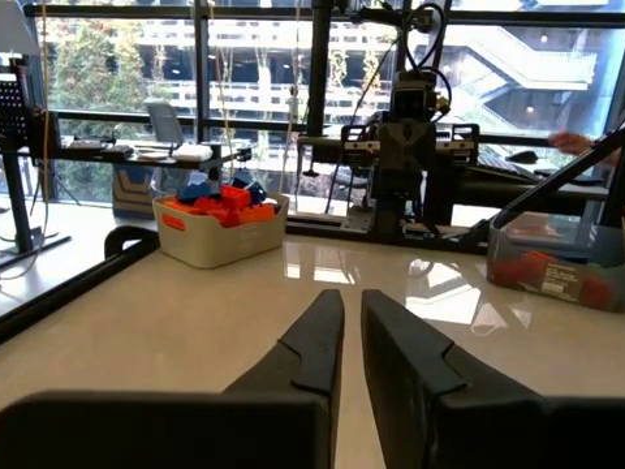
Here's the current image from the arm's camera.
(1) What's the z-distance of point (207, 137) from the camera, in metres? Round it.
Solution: About 3.30 m.
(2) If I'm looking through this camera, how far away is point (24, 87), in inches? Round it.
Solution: The depth is 76 in.
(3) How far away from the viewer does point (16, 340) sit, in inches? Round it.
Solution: It's 16 in away.
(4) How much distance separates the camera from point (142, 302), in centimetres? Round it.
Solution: That's 49 cm.
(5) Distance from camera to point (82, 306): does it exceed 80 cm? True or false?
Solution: false
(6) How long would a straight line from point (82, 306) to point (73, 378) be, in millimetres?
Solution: Just about 138 mm.
